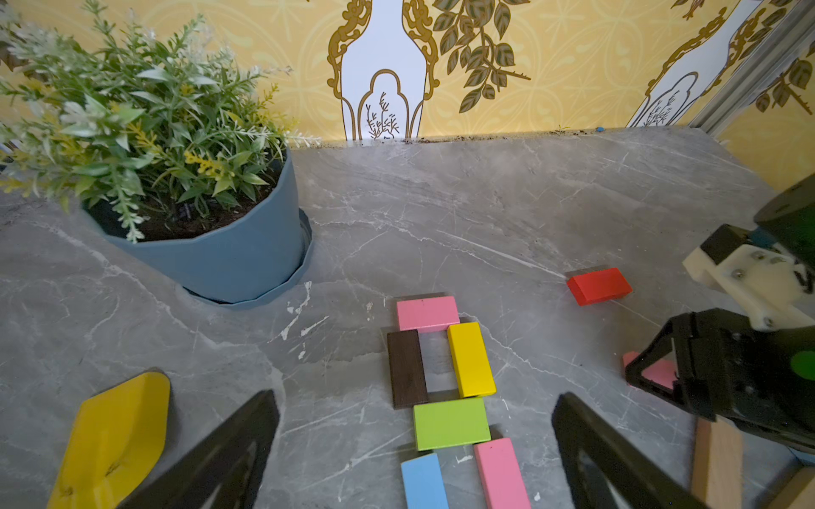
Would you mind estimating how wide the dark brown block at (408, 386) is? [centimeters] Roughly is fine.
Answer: 3 cm
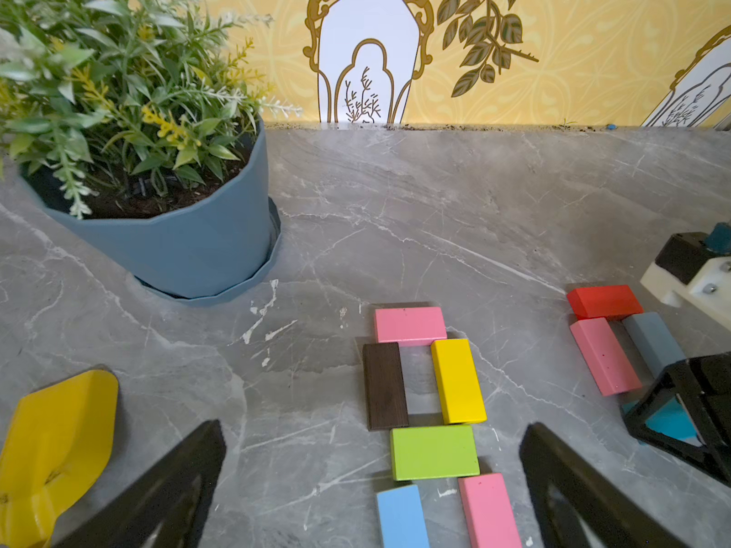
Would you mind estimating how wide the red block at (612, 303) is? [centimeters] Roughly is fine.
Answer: 3 cm
